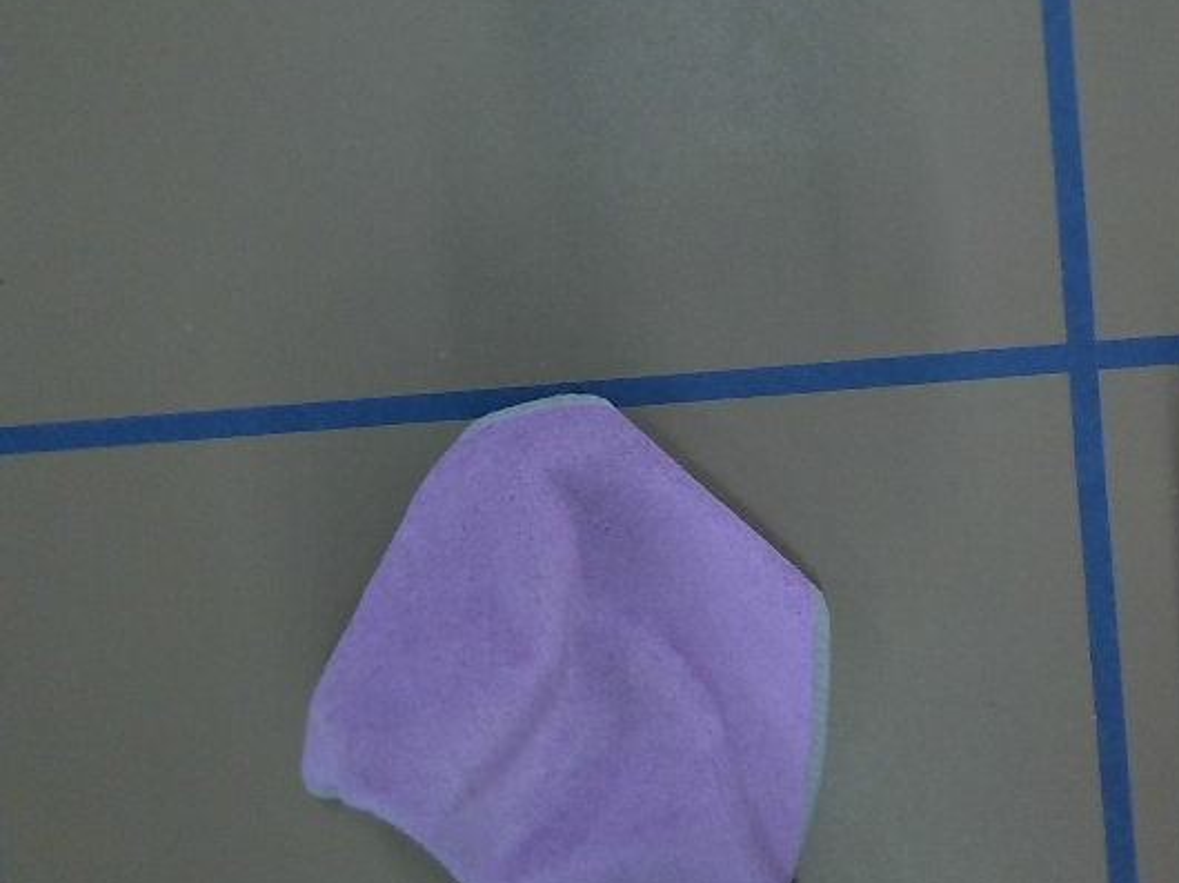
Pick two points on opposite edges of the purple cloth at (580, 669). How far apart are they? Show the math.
Physical span ~ 16.7 cm
Edge pixels: (381, 565), (813, 791)
Apparent span = sqrt((813 - 381)**2 + (791 - 565)**2) = 488 px
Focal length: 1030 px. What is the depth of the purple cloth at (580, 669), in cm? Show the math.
Depth = focal length * physical span / apparent span = 1030 * 16.7 / 488 = 35.2 cm
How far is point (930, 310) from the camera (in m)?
0.36
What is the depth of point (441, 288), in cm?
36.5
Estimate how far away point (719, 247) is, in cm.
36.2
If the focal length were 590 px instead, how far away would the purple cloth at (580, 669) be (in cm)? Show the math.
Depth = focal length * physical span / apparent span = 590 * 16.7 / 488 = 20.2 cm
